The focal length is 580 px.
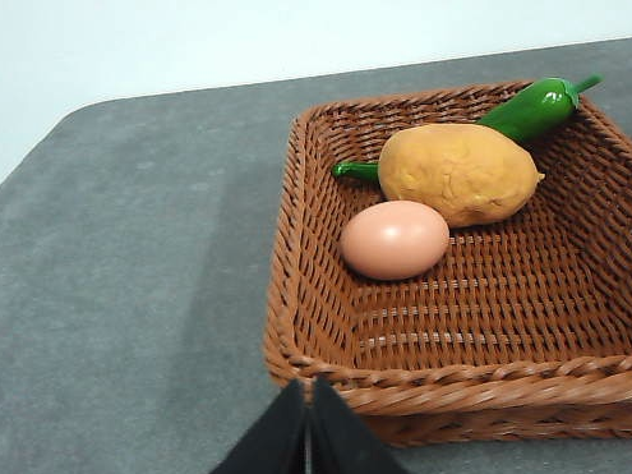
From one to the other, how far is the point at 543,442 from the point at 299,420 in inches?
7.09

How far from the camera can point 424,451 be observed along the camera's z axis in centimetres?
24.3

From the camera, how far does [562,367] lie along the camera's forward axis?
0.192 m

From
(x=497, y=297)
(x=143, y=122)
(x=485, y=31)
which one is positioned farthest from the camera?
(x=485, y=31)

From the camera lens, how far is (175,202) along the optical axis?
1.523 ft

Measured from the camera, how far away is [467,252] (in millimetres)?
343

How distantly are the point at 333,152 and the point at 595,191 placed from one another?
175 mm

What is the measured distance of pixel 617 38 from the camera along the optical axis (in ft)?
2.341

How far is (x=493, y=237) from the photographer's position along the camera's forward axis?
35.3 centimetres

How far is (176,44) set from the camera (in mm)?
689

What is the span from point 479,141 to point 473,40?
0.425 m

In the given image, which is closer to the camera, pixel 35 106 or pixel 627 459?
pixel 627 459

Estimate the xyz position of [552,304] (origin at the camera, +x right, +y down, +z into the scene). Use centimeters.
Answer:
(12.1, 3.5, 29.8)

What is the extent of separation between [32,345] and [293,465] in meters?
0.283

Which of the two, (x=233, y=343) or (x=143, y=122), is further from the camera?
(x=143, y=122)

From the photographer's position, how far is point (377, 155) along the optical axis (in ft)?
1.431

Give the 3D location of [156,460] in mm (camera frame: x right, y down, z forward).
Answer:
(-70, 99, 253)
